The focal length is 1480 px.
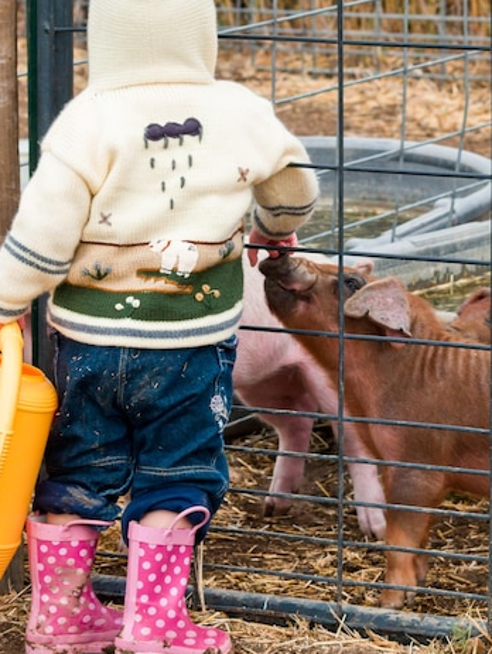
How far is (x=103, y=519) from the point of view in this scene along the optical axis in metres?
3.13

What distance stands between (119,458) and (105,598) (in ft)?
1.78

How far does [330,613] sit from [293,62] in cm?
745

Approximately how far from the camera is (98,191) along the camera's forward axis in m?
2.84

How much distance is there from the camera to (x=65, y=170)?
280 cm

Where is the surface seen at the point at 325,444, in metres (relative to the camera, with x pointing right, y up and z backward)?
(0.26, -0.39, -4.89)

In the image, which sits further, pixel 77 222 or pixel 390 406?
pixel 390 406

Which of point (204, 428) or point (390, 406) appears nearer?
point (204, 428)

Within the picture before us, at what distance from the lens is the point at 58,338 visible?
3.06 m

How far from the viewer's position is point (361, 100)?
31.2ft

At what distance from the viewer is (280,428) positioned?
4.41 meters

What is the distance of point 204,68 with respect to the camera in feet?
9.58

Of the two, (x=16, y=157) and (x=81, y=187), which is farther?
(x=16, y=157)

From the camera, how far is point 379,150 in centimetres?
676

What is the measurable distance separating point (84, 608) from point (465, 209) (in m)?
3.29

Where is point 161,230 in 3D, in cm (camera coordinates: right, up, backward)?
(-17, 19, -290)

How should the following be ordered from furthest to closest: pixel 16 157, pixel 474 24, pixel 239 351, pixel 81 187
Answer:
pixel 474 24 > pixel 239 351 > pixel 16 157 > pixel 81 187

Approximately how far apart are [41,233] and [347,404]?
1300mm

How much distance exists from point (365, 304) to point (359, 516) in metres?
0.82

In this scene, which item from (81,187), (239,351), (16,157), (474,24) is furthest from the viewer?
(474,24)

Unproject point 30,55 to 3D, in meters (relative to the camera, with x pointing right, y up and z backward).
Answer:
(-0.48, 0.61, -3.32)

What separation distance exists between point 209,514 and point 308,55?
7.79 m

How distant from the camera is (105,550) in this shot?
3935 millimetres
